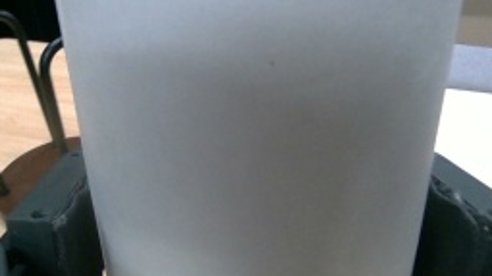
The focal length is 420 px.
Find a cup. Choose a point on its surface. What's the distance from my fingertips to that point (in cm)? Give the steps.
Where the fingertips would meet: at (245, 178), depth: about 11.2 cm
Cup: at (259, 138), depth: about 5.1 cm
Forward = object depth - fingertip depth = 5.1 - 11.2 = -6.1 cm
Right of the fingertips: about -0.3 cm
Down from the fingertips: about -0.9 cm
Straight-line distance = sqrt(forward^2 + right^2 + down^2) = sqrt((-6.1)^2 + (-0.3)^2 + (-0.9)^2) = 6.2 cm
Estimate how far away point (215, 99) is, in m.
0.049
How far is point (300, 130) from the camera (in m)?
0.051
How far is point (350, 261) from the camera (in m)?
0.062
